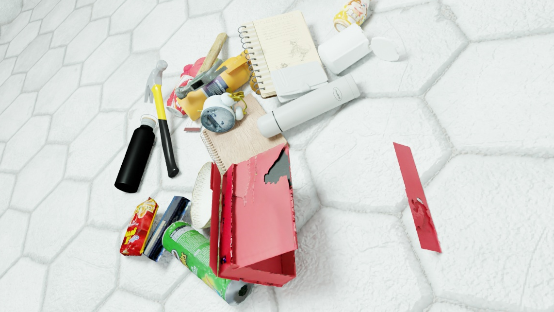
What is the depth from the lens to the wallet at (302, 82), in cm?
97.8
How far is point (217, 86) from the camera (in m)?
1.10
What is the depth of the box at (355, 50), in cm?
96.0
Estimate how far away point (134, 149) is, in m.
1.18
